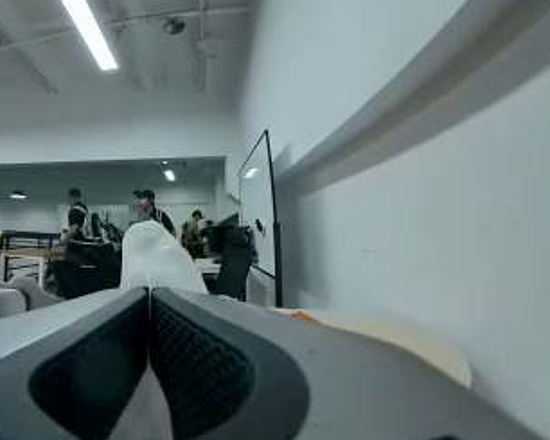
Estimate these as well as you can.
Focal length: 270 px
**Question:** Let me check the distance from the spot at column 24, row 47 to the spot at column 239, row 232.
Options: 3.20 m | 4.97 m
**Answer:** 3.20 m

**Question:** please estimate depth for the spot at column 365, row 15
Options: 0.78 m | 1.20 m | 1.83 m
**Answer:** 0.78 m

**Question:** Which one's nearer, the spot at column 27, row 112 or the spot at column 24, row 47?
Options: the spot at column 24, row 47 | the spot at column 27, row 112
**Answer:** the spot at column 24, row 47

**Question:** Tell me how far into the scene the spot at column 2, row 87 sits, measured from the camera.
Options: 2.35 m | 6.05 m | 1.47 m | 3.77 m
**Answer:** 2.35 m

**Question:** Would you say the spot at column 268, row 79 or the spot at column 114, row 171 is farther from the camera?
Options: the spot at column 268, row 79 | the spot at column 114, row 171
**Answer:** the spot at column 114, row 171

